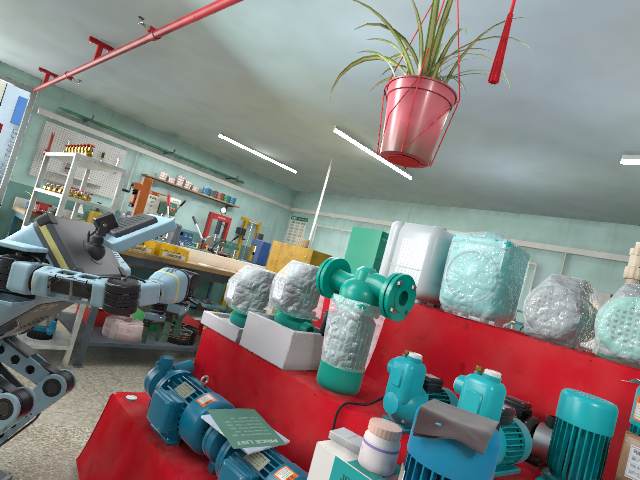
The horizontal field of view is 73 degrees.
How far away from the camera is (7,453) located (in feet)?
5.851

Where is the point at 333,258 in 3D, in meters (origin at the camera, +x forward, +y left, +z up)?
(1.680, -0.053, -0.072)

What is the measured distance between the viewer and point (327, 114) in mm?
3336

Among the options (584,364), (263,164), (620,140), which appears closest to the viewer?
(584,364)

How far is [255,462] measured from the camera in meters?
1.312

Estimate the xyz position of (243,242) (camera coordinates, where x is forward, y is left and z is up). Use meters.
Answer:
(6.791, 1.212, -0.040)

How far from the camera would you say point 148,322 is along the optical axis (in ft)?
6.136

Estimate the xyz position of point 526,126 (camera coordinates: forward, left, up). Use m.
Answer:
(2.609, -1.257, 0.691)

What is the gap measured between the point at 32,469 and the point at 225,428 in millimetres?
944

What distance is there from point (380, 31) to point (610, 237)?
3.367m

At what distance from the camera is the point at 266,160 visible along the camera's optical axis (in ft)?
18.440

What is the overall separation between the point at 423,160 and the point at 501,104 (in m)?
1.712

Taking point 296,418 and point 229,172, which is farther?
point 229,172

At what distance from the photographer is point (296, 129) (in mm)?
3936

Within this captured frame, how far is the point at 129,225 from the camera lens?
1524 millimetres

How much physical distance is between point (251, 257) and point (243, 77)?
408.7 cm

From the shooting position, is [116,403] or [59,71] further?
[59,71]

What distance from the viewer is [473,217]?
5089 mm

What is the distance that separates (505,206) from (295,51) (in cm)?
310.6

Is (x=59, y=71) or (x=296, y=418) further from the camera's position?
(x=59, y=71)

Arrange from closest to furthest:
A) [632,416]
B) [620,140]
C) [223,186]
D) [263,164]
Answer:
[632,416] → [620,140] → [263,164] → [223,186]

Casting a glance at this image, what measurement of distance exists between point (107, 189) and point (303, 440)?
4.751m

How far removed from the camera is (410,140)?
0.991 metres
